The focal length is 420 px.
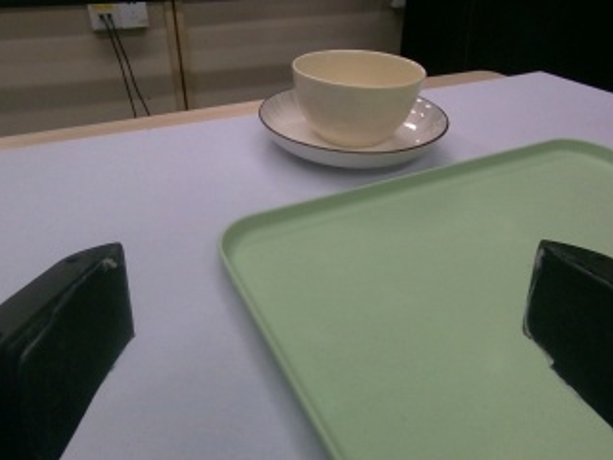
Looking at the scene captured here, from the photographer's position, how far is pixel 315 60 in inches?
16.38

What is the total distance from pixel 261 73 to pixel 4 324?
5.491ft

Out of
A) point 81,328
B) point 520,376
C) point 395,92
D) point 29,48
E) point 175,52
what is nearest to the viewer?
point 81,328

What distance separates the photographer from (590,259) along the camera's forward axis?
7.9cm

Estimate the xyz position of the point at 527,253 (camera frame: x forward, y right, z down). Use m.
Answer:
(0.285, 0.148, 0.016)

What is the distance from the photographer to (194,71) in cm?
149.7

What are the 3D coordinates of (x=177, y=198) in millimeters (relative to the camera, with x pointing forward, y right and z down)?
(328, -104, -25)

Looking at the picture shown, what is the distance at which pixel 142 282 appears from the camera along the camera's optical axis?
250 mm

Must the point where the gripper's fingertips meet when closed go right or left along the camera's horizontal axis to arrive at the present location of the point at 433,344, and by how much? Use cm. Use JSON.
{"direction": "right", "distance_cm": 6.2}

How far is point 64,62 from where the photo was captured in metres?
1.26

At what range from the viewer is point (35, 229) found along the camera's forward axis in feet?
0.95

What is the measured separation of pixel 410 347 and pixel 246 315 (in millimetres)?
90

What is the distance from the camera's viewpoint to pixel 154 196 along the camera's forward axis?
33.0 cm

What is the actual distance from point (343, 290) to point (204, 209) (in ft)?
0.44

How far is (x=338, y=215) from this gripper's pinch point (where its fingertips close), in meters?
0.20

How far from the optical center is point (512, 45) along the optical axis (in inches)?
44.63

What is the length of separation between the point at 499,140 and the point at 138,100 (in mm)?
1313

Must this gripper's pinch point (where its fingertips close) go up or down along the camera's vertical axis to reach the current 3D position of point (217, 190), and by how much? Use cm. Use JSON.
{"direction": "up", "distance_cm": 4.0}

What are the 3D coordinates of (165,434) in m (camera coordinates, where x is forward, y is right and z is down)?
(0.175, -0.061, 0.088)

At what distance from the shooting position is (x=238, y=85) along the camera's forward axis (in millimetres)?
1594

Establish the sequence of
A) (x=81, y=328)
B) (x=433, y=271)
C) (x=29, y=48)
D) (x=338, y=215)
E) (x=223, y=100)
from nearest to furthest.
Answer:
(x=81, y=328)
(x=433, y=271)
(x=338, y=215)
(x=29, y=48)
(x=223, y=100)

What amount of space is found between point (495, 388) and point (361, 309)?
0.246 ft

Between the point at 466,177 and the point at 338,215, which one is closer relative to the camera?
the point at 338,215

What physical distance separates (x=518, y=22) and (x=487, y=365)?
3.867 feet

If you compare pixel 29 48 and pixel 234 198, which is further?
pixel 29 48

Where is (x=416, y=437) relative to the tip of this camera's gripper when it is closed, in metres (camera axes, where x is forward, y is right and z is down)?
(0.065, 0.043, 0.081)

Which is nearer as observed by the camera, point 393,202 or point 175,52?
point 393,202
